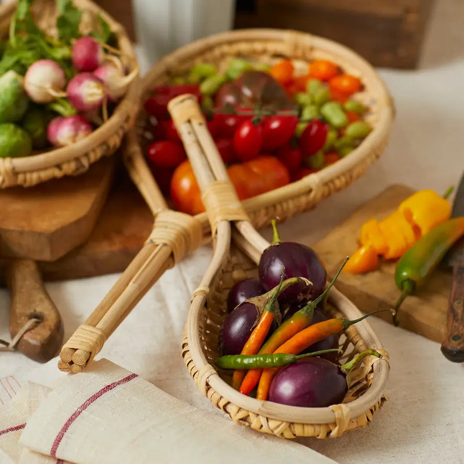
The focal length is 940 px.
<question>Can you tell me whether the round woven basket seen at (299, 57) or the small bamboo scoop basket seen at (214, 311) is closer to the camera?</question>
<answer>That would be the small bamboo scoop basket.</answer>
<question>Is the orange chili pepper seen at (305, 343) nearer the camera than the point at (243, 252) is? (Y/N)</question>
<answer>Y.</answer>
<question>how far between the green chili pepper seen at (263, 360) and the small bamboo scoop basket seen at (214, 311)</question>
<answer>Around 3.3 inches, point to point.</answer>
<question>Give me the depth of the green chili pepper seen at (263, 360).</question>
<answer>24.5 inches.</answer>
<question>Of the two, the point at (282, 74) and the point at (315, 297), which one is farther back?</question>
<answer>The point at (282, 74) is further away.</answer>
<question>The point at (7, 349): more than 50 inches from the lens or not? (Y/N)</question>
<answer>N.</answer>
